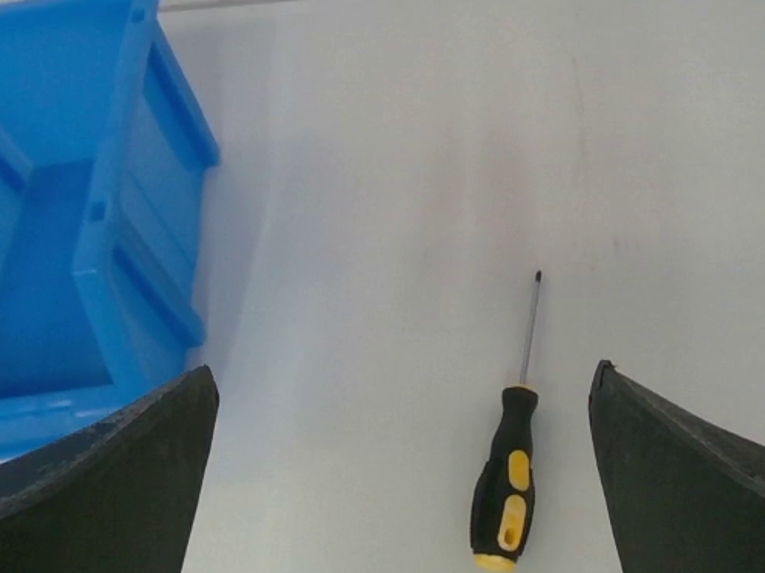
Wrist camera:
To be level with the screwdriver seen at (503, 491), the gripper must still advance 36 mm.
Aligning the TCP with the screwdriver requires a shift to the right.
